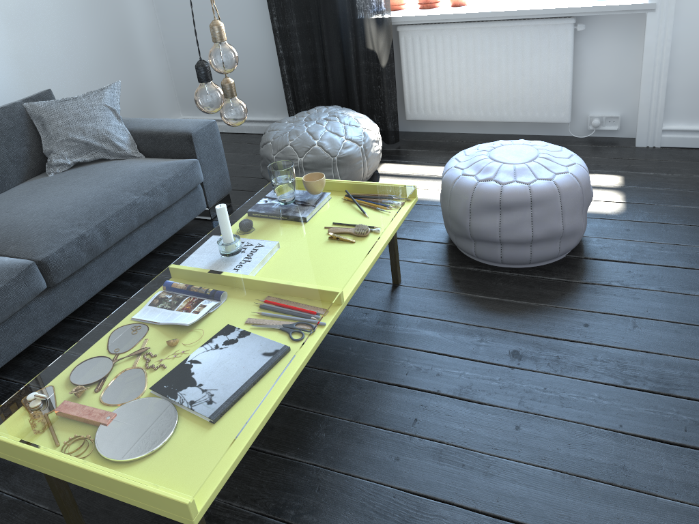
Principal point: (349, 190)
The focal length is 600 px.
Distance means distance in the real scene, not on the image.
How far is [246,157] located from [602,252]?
2.30 metres

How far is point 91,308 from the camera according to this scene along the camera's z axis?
247 centimetres

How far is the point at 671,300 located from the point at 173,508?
68.8 inches

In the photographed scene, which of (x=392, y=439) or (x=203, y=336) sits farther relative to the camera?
(x=203, y=336)

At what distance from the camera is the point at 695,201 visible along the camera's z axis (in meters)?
2.69

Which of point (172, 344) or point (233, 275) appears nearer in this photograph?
point (233, 275)

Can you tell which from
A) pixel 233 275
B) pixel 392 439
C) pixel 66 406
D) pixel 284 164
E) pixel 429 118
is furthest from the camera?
pixel 66 406

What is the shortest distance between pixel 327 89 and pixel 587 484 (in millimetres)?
2763

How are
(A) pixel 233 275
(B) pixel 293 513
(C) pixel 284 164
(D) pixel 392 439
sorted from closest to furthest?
(B) pixel 293 513 → (D) pixel 392 439 → (C) pixel 284 164 → (A) pixel 233 275

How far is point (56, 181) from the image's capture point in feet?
9.11

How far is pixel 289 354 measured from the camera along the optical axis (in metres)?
10.8

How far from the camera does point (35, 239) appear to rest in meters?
2.25

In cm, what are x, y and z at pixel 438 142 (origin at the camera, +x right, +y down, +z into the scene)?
(55, -29, 372)

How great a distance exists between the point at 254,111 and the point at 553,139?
2.03m

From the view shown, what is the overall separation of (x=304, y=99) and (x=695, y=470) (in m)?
2.92

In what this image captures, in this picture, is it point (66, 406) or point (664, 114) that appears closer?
point (664, 114)

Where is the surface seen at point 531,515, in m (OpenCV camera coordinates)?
(0.43, 0.77, 1.43)

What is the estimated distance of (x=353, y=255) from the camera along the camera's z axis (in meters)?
11.2

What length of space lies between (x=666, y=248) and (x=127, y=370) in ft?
34.4

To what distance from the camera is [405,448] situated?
1.65 metres

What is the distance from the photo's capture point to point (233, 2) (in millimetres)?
3949

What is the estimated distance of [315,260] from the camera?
37.5 feet

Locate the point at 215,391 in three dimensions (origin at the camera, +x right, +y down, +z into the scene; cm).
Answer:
(-237, 356, 1063)
